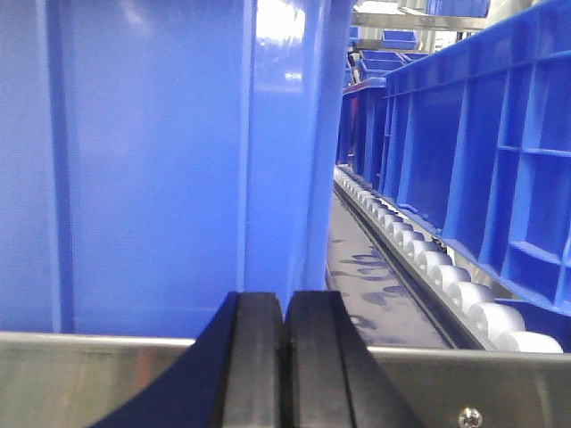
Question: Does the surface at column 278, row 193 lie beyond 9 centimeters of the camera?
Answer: yep

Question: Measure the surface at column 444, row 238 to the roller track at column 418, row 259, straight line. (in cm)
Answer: 3.6

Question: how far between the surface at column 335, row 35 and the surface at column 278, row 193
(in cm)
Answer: 7.6

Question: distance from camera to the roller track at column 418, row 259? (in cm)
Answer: 39.8

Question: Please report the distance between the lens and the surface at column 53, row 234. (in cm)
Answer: 18.7

